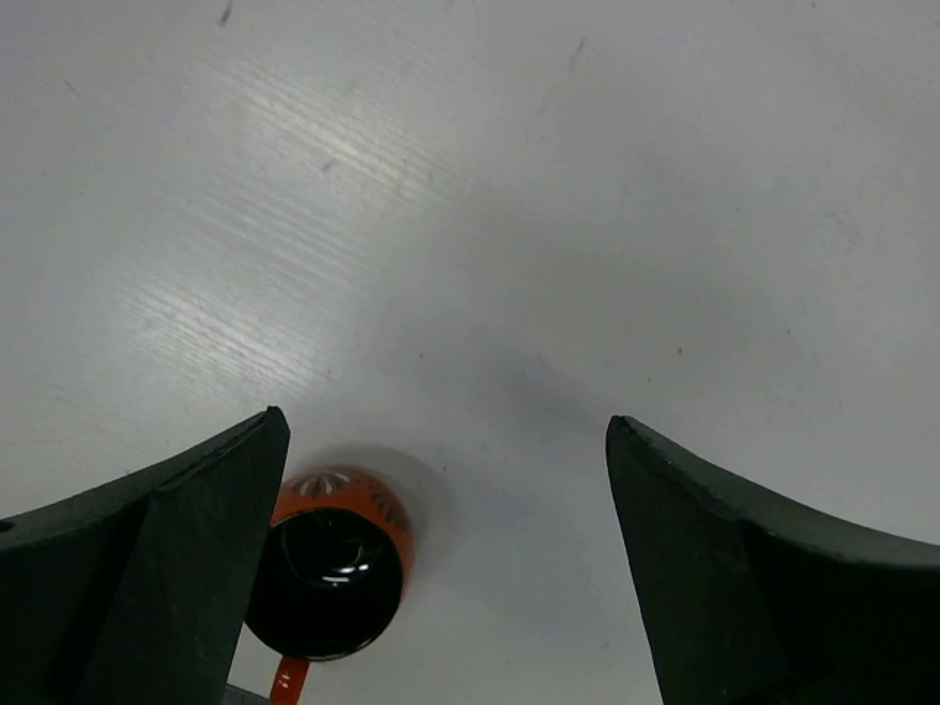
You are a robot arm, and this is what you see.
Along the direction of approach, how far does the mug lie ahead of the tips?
approximately 26 millimeters

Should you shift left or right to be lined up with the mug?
left

